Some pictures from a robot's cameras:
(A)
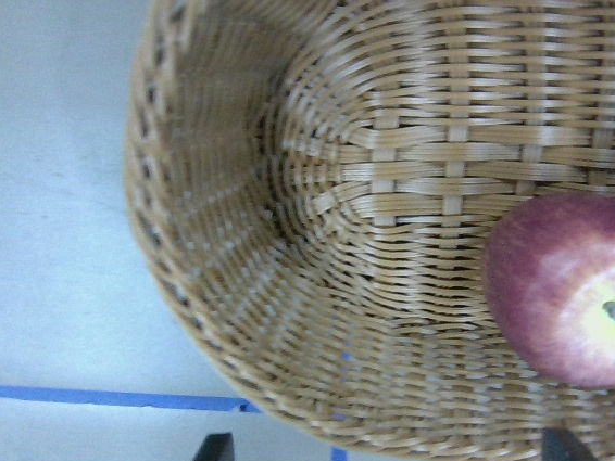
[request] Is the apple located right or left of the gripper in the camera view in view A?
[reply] right
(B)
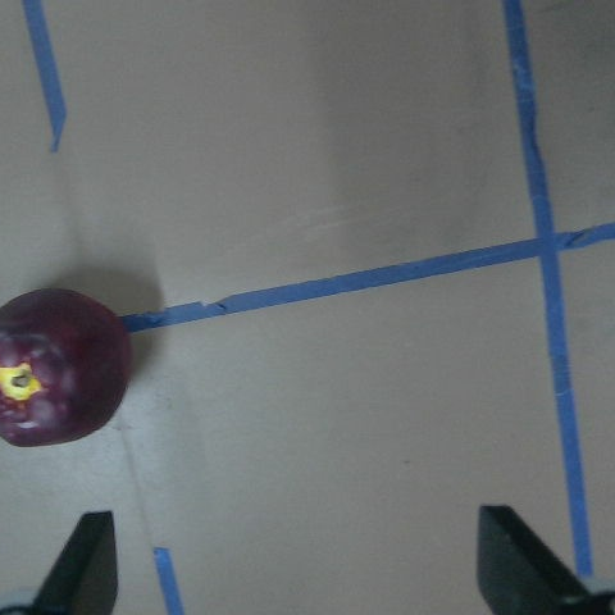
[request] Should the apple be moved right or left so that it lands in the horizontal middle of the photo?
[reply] right
